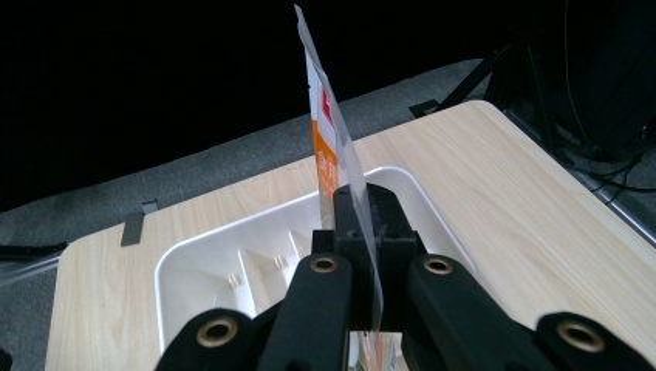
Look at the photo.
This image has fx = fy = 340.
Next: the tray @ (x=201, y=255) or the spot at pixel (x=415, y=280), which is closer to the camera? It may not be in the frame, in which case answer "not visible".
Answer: spot at pixel (x=415, y=280)
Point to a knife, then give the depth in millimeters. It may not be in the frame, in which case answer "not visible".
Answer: not visible
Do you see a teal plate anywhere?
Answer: nope
